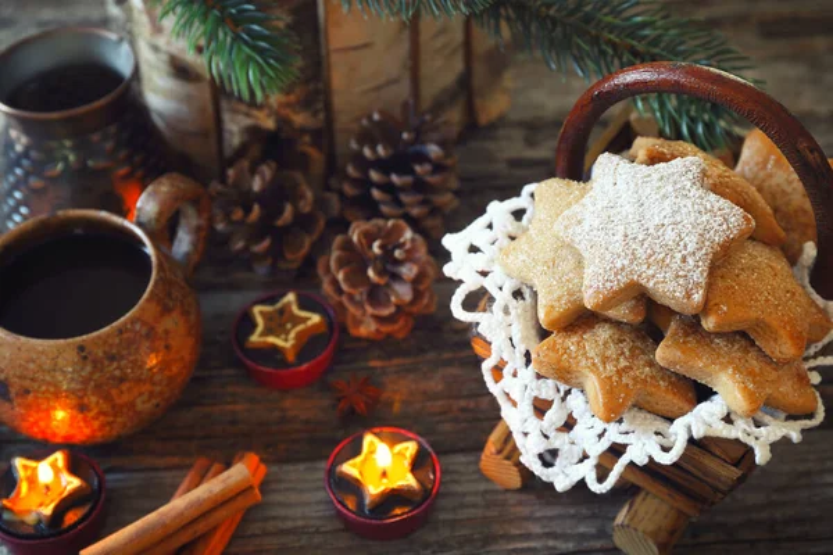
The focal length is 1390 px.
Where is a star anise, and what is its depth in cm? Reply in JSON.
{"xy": [356, 396], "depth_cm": 56.5}
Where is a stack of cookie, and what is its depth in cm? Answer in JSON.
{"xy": [674, 280], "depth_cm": 45.1}
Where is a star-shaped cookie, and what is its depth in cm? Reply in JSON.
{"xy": [651, 232], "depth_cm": 46.0}
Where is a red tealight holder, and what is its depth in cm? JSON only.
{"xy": [382, 502], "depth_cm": 51.8}
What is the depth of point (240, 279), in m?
0.619
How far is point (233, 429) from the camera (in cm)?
56.4
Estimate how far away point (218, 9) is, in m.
0.527
